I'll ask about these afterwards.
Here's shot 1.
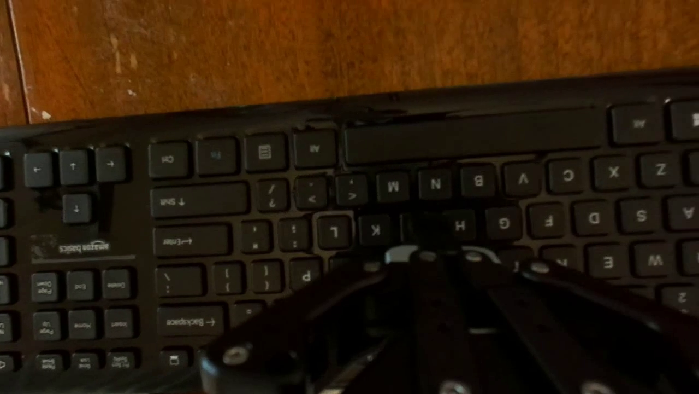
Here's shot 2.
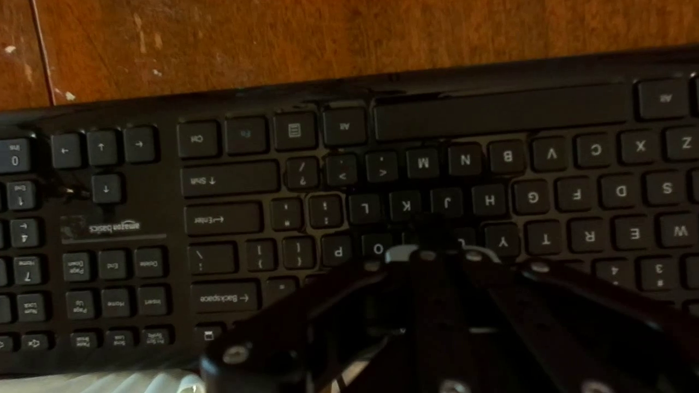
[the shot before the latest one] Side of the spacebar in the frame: right.
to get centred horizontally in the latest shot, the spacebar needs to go left.
